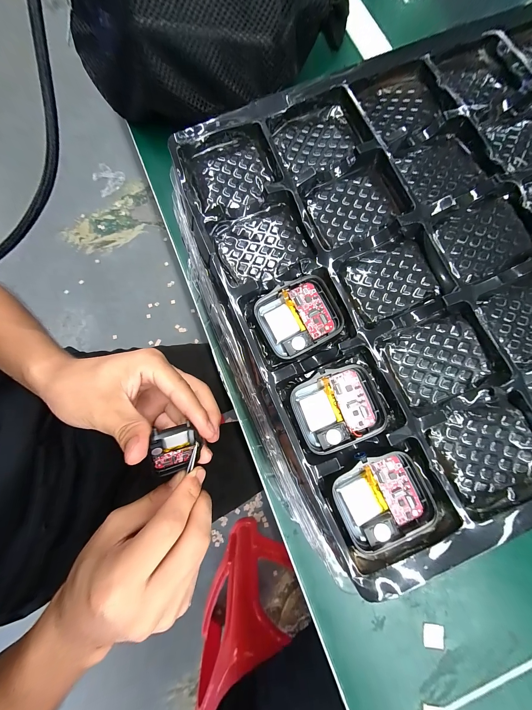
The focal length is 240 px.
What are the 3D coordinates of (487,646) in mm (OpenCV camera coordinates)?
(174, 228, 188)

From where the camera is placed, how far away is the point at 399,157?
0.480 ft

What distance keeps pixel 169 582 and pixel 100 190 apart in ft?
4.596

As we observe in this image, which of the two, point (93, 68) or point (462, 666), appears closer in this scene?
point (462, 666)

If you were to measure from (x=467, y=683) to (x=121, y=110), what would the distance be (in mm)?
621

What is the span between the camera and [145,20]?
20.6cm

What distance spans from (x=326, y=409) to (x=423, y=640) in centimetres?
22.6

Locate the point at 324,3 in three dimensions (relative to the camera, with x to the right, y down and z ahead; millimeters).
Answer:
(58, -351, 239)

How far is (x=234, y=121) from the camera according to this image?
14.7cm

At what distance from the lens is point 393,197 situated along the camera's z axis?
0.142 metres

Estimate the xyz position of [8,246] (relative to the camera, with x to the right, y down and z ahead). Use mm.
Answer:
(-158, -66, 147)

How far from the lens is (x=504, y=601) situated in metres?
0.197

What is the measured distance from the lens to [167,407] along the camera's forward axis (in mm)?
222

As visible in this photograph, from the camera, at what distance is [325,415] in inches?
4.92

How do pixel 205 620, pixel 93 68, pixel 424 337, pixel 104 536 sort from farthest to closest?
pixel 205 620, pixel 93 68, pixel 104 536, pixel 424 337

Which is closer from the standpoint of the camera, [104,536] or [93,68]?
[104,536]

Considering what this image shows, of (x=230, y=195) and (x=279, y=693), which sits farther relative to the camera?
(x=279, y=693)

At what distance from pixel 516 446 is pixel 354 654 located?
21.2 cm

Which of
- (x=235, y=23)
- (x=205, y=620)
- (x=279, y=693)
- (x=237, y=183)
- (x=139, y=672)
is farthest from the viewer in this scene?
(x=139, y=672)

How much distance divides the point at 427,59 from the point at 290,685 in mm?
659

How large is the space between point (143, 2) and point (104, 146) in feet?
3.972

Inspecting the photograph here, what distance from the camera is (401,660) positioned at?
0.608 feet

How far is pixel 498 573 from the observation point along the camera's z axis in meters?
0.202
